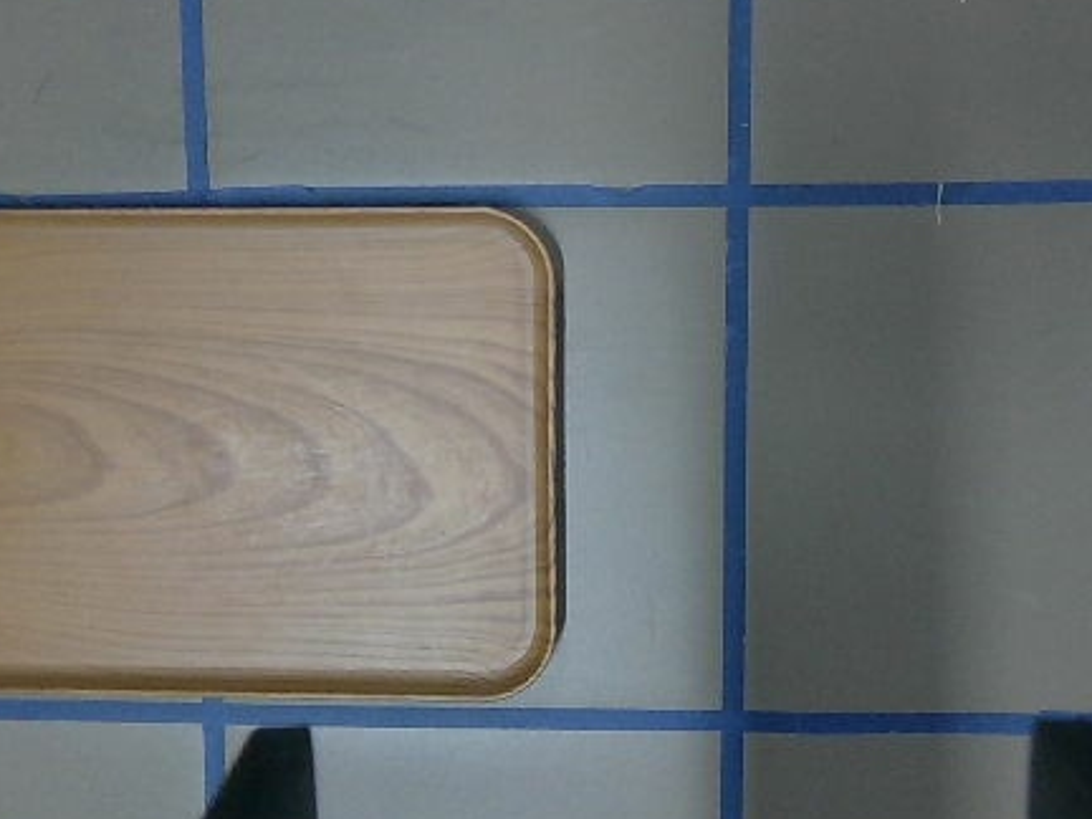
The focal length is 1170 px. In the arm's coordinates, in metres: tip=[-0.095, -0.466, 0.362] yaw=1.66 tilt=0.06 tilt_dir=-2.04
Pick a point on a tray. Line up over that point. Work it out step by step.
Tray: pixel (208, 451)
Going straight down, the gripper lands at: (645, 398)
Offset right in the picture ~ -0.200 m
Offset up in the picture ~ -0.023 m
Picture right, in the arm's axes = (cos(yaw), sin(yaw)) = (cos(1.66), sin(1.66)) = (-0.089, 0.996)
Picture up, in the arm's axes = (-sin(yaw), cos(yaw)) = (-0.996, -0.089)
Move = offset right * picture right + offset up * picture up = -0.200 * (-0.089, 0.996) + (-0.023) * (-0.996, -0.089) = (0.041, -0.197) m
Target = tip + move = (-0.095, -0.466) + (0.041, -0.197) = (-0.054, -0.663) m
Distance to move = sqrt(0.041**2 + (-0.197)**2) = 0.201 m
Lined up before moving (within 0.02 m)? 0.201 >= 0.02, so no
